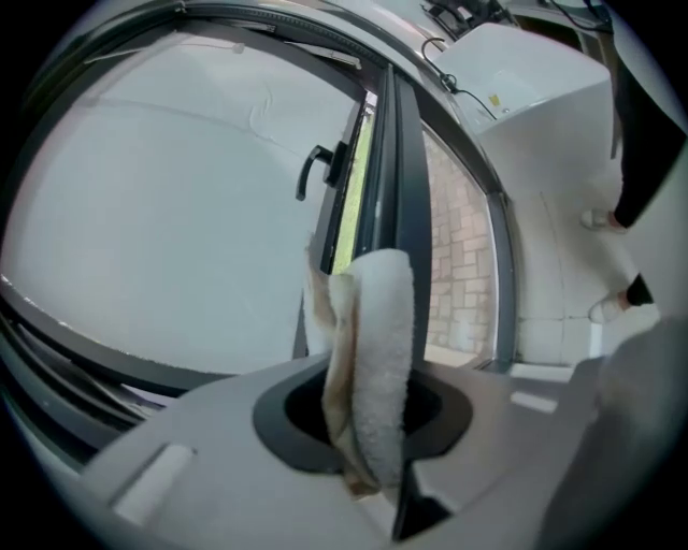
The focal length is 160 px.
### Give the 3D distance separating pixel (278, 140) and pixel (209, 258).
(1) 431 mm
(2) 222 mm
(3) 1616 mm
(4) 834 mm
2

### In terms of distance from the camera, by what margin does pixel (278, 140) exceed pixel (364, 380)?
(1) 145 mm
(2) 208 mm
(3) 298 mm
1

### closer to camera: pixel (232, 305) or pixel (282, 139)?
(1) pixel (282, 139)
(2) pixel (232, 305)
2

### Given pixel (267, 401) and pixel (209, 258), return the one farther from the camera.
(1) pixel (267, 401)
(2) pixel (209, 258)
2

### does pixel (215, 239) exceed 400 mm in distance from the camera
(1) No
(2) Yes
1

